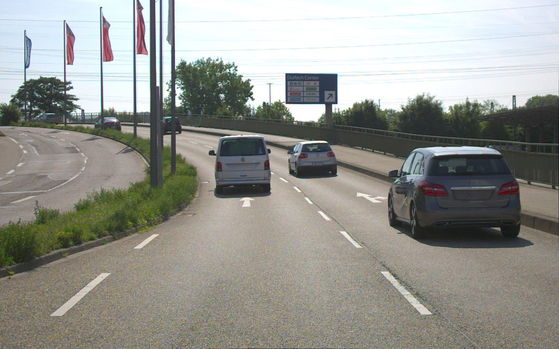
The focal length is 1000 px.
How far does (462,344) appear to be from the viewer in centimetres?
763

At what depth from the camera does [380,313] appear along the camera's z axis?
8985 mm

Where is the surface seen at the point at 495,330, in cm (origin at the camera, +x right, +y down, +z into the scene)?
(180, 131, 821)

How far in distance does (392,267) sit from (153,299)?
354cm

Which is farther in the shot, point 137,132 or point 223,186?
point 137,132

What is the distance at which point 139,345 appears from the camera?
25.0 ft

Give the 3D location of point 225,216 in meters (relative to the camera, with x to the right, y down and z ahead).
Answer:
(-1.06, 0.92, 20.36)

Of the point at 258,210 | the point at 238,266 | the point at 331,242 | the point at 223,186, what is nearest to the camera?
the point at 238,266

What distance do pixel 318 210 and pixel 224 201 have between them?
448cm

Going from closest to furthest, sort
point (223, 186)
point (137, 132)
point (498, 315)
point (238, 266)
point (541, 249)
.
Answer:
point (498, 315), point (238, 266), point (541, 249), point (223, 186), point (137, 132)

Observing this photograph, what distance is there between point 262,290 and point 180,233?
20.9ft

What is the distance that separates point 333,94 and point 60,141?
62.6ft

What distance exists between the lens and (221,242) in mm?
14884

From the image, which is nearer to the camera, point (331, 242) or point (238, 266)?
point (238, 266)

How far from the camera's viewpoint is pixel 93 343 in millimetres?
7633

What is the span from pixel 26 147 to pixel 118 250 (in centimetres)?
5223

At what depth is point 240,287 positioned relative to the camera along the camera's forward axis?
10.4 m

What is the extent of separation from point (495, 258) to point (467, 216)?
259 cm

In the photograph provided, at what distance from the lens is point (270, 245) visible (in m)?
14.4

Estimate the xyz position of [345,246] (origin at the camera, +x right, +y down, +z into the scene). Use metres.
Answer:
(0.98, 1.08, 14.32)

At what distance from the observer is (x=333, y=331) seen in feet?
26.6

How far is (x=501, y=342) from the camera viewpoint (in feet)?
25.1

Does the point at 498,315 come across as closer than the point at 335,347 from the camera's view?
No
